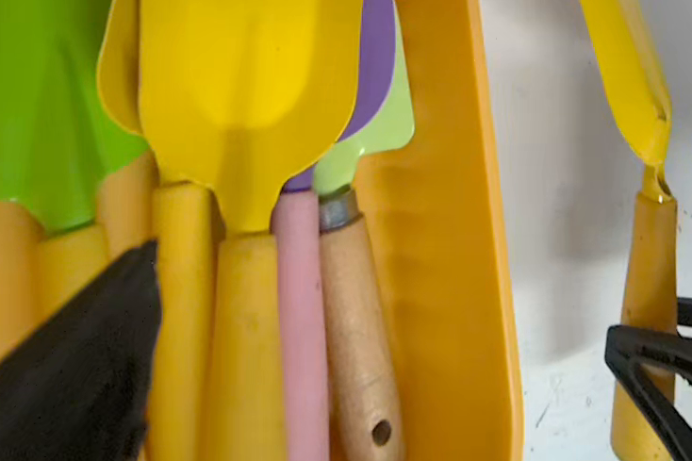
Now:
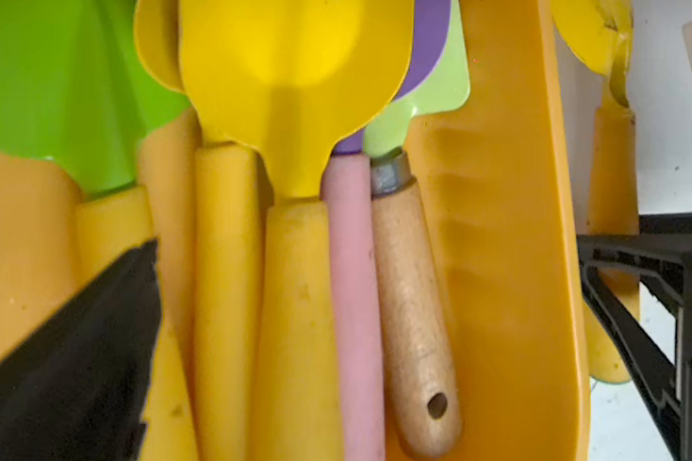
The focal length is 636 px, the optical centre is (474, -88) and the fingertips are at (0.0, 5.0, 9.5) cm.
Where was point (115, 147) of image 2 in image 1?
[76, 188]
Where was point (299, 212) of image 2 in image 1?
[250, 245]
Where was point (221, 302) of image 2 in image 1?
[173, 331]
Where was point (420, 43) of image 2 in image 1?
[365, 86]
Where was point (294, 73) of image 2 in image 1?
[247, 115]
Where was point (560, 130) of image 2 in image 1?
[496, 161]
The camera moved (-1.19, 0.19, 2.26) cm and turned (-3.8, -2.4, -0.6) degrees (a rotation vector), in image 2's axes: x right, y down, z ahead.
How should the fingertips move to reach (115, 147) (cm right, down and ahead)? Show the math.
Same point in image 1: (76, 188)
Lens distortion: small, but non-square pixels can throw off triangulation
Depth by eye ≈ 16.6 cm
Right of the camera ≈ -9.4 cm
Down from the camera ≈ 5.8 cm
From the fingertips = (right, down, depth) − fingertips = (-9.4, 5.8, 16.6) − (0.0, 5.0, 9.5) = (-9.4, 0.8, 7.1) cm
Between the fingers? no
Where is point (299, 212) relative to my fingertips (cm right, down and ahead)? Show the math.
Same point in image 1: (250, 245)
Lens distortion: small, but non-square pixels can throw off triangulation
Depth by eye ≈ 17.7 cm
Right of the camera ≈ -4.9 cm
Down from the camera ≈ 7.8 cm
From the fingertips = (right, down, depth) − fingertips = (-4.9, 7.8, 17.7) − (0.0, 5.0, 9.5) = (-4.9, 2.8, 8.2) cm
Between the fingers? no
